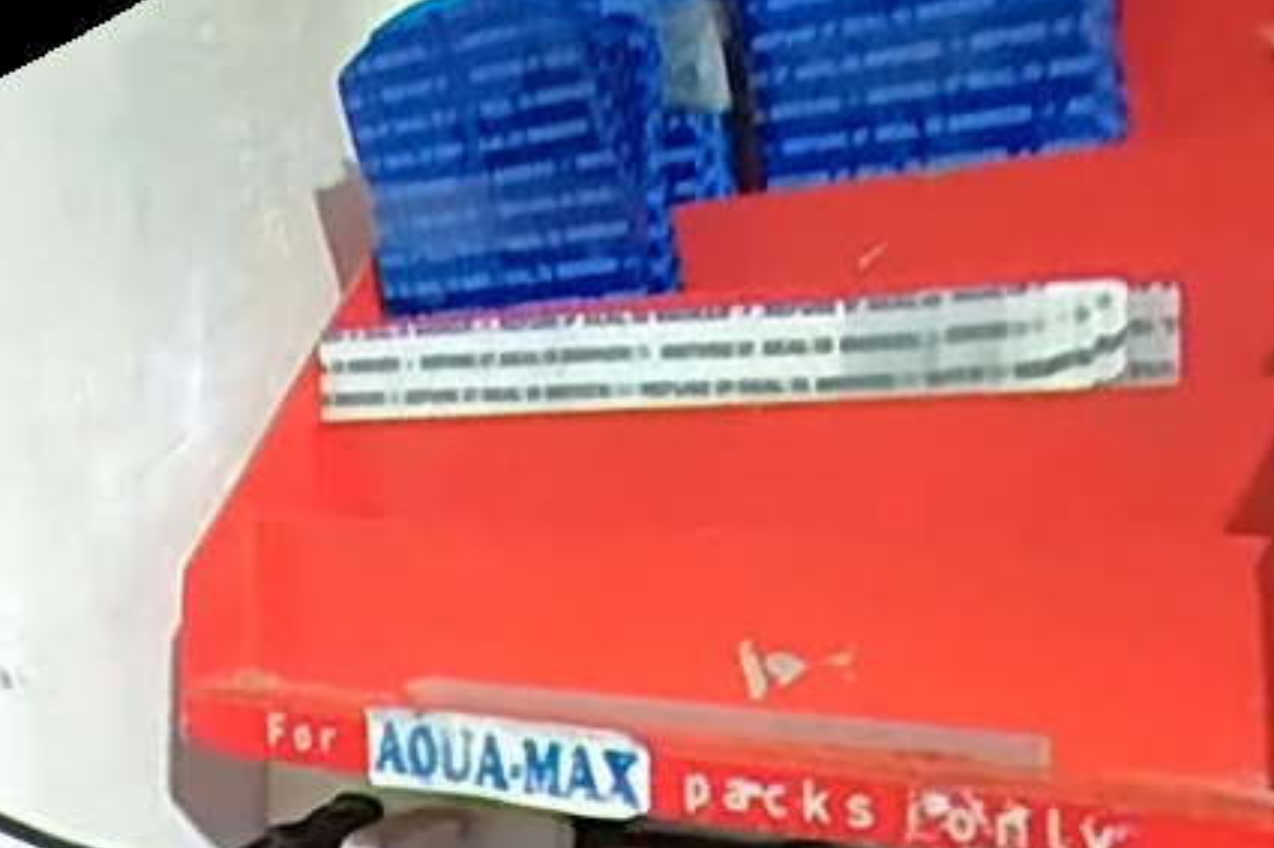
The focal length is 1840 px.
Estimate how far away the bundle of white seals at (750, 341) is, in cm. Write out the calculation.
Edges: (319, 374), (1182, 330)
Actual span ≈ 23.1 cm
Apparent span = sqrt((1182 - 319)^2 + (374 - 330)^2) = 864 px
Depth = focal length * actual span / apparent span = 1840 * 23.1 / 864 = 49.2 cm
